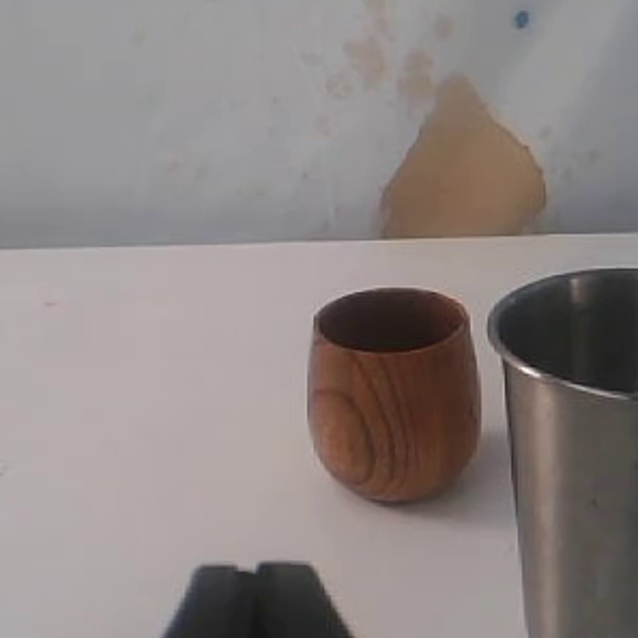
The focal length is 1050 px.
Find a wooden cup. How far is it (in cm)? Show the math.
Position in the image: (394, 396)
Endpoints: (394, 288), (394, 503)
Apparent size = 503 − 288 = 215 px
Physical size ≈ 9.3 cm
Depth = focal length × physical size ÷ apparent size = 1050 × 9.3 ÷ 215 = 45.4 cm
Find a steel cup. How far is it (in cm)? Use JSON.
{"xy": [636, 477], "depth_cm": 30.4}
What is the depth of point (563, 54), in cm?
67.8
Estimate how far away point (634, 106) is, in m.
0.69
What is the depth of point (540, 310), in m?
0.35
